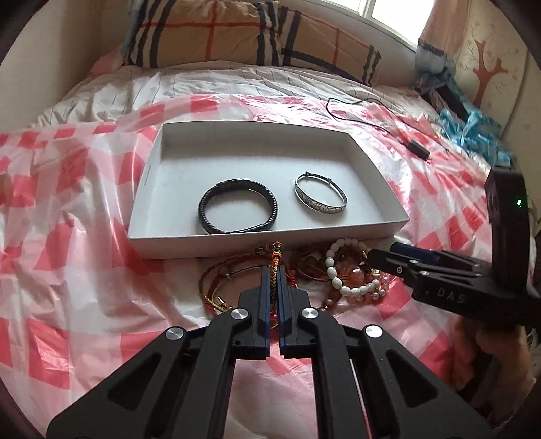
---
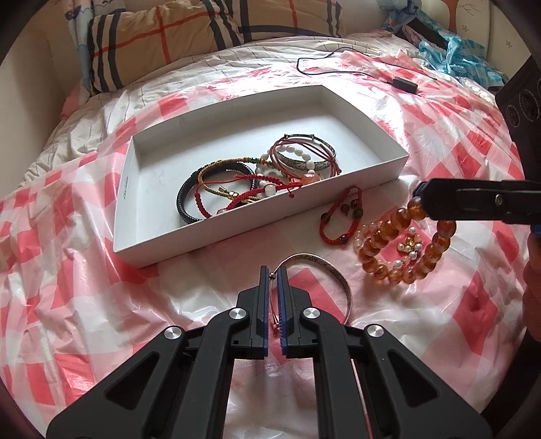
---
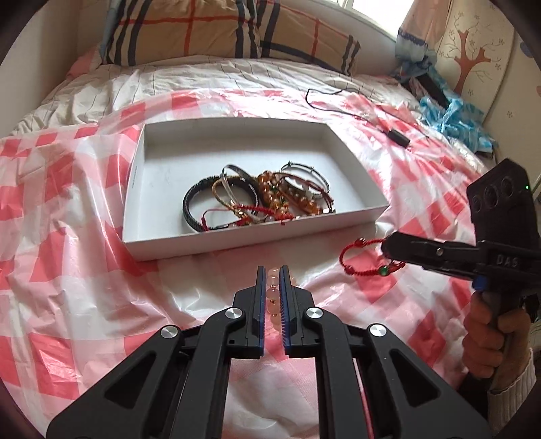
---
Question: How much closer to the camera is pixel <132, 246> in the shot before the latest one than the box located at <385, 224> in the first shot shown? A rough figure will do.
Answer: 3 in.

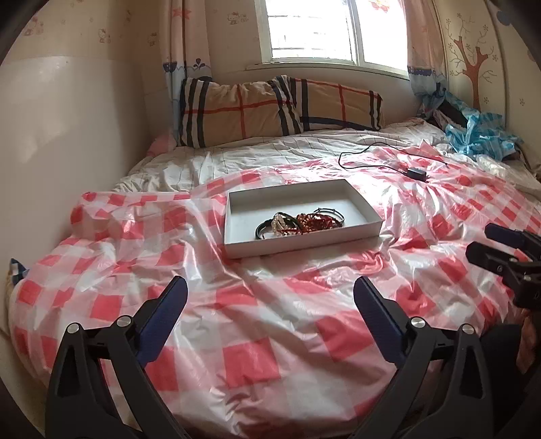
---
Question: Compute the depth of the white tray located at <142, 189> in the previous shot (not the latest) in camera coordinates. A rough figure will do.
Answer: ~8 in.

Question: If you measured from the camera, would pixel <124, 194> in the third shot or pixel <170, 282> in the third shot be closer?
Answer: Pixel <170, 282> in the third shot.

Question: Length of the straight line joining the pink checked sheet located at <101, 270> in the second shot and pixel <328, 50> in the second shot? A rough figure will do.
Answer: ~33 in.

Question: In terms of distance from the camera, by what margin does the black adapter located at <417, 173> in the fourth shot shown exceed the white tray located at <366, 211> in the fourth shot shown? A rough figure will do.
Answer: ~5 in.

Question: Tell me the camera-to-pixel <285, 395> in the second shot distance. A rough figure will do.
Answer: ~3 in.

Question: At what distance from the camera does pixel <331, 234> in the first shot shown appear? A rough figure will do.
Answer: ~7 in.

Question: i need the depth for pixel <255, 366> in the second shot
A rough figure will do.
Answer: ~4 in.

